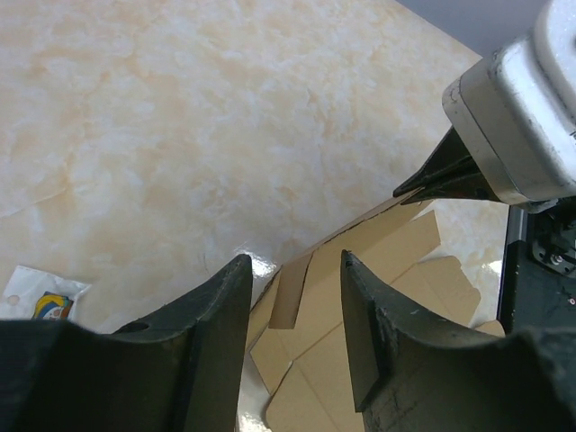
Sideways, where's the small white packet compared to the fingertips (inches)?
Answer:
8 inches to the left.
